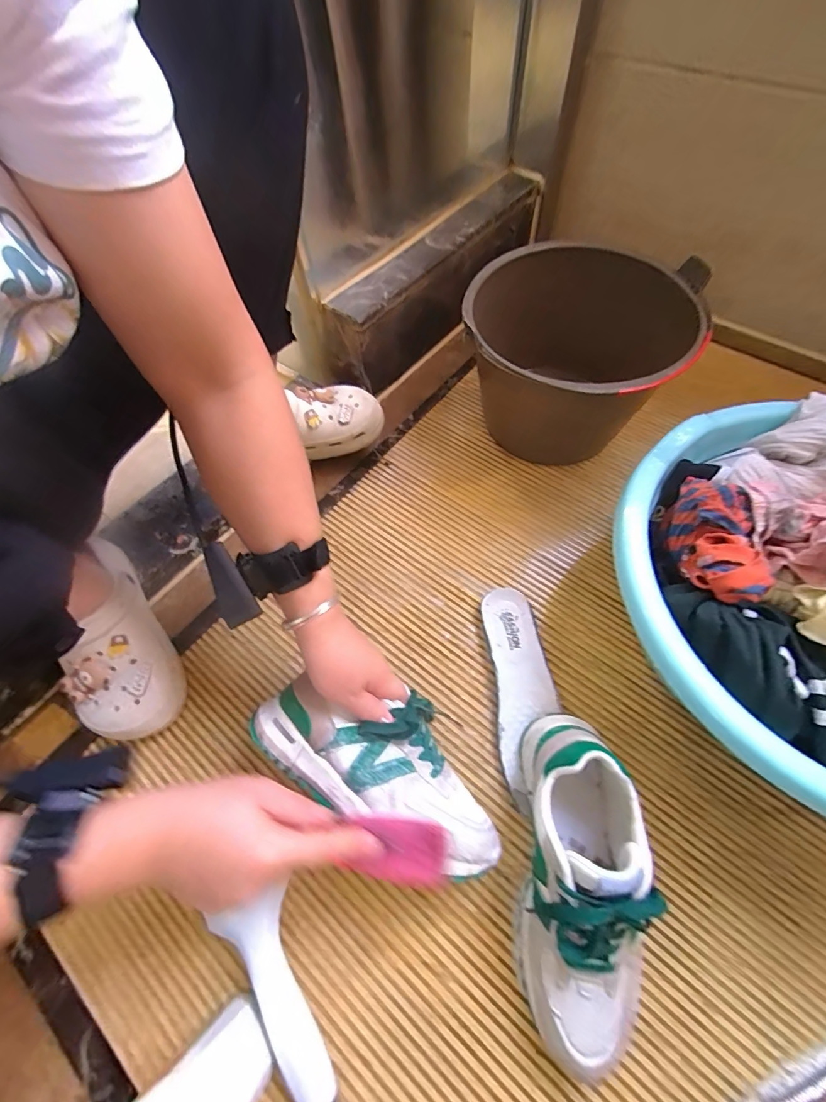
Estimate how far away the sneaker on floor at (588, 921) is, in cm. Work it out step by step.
Endpoints: (595, 732), (584, 1082)
Actual size ≈ 28.4 cm
Apparent size = √((595 − 584)² + (1082 − 732)²) = 350 px
Focal length ≈ 420 px
Distance from the camera = focal length × actual size / apparent size = 420 × 28.4 / 350 = 34.1 cm
